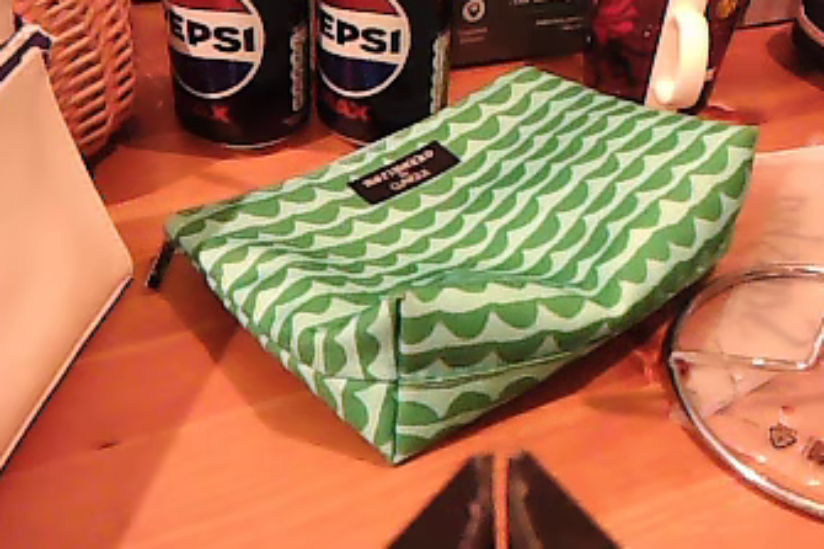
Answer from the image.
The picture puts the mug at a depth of 535 mm.
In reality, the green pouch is 219 mm wide.
